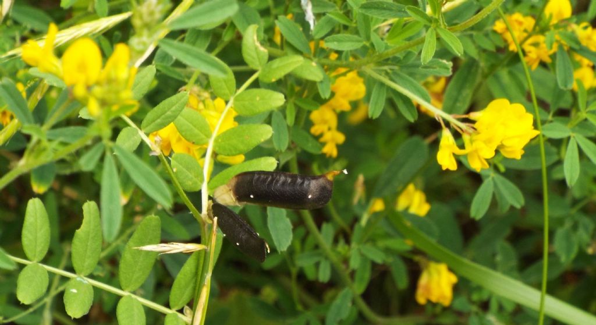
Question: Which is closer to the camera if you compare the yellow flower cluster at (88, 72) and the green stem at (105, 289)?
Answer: That would be the yellow flower cluster.

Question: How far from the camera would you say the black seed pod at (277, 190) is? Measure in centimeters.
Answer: The black seed pod at (277, 190) sits about 24.0cm away.

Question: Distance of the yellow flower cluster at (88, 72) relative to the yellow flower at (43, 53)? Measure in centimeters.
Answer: Somewhere around 1.3cm.

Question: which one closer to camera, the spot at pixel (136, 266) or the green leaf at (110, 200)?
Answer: The green leaf at (110, 200) is closer to the camera.

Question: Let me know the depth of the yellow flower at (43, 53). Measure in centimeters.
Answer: Somewhere near 20.0cm.

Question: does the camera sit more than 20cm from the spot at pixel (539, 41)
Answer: yep

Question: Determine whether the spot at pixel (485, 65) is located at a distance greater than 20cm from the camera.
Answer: yep

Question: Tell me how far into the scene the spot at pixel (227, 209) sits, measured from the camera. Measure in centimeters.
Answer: About 24.5cm.

